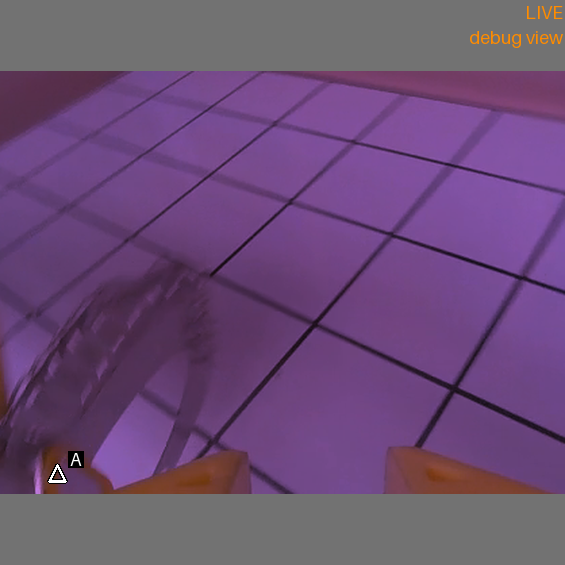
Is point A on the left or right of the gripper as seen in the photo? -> Left
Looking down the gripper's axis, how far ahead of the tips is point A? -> 2.0 inches
